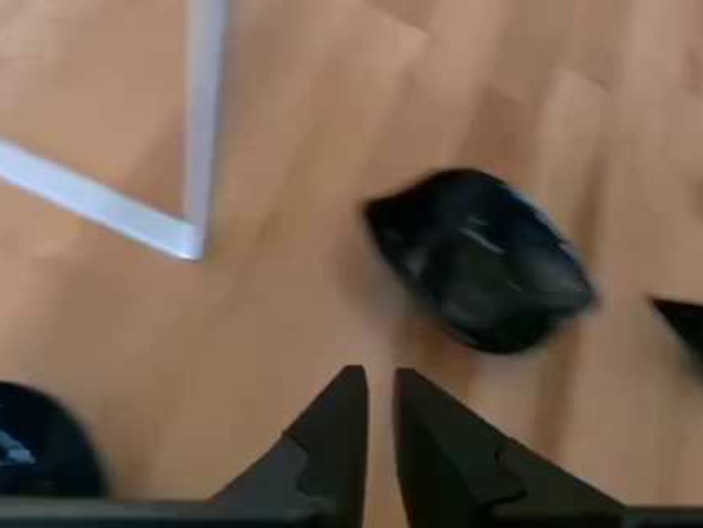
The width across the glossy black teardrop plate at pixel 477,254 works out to 8.6 cm.
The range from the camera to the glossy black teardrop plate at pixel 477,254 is 23.5 cm.
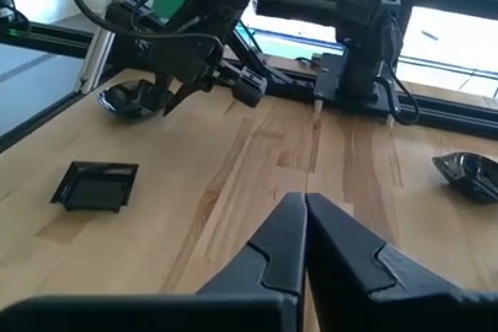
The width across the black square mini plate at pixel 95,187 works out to 6.2 cm.
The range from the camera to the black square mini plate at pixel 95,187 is 36.4 cm.
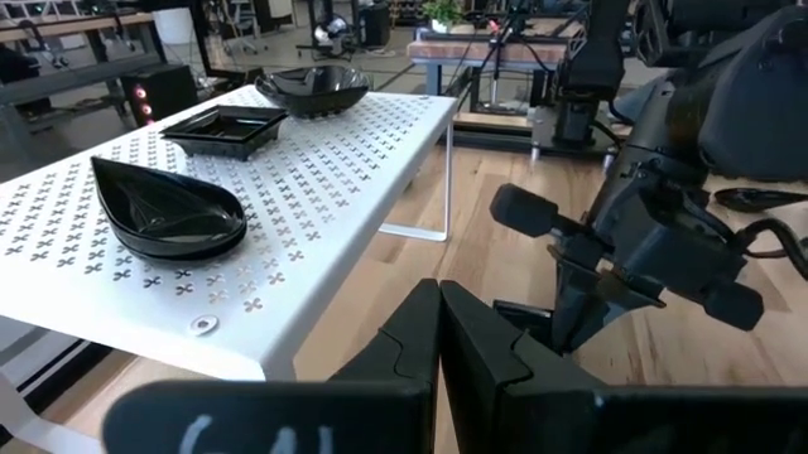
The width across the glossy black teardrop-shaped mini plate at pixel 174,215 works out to 6.5 cm.
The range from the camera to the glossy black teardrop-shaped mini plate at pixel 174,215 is 18.9 cm.
